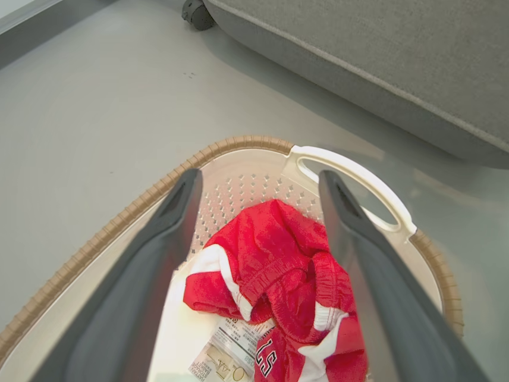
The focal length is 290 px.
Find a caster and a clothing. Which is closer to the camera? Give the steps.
Caster: pixel (195, 13), depth ≈ 52.7 cm
Clothing: pixel (266, 274), depth ≈ 27.7 cm
Depths: 27.7 < 52.7
Closer to the camera: clothing
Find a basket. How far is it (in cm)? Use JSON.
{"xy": [255, 171], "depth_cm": 27.7}
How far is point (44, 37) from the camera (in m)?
0.525
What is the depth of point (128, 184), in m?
0.390
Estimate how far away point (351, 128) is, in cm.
45.8
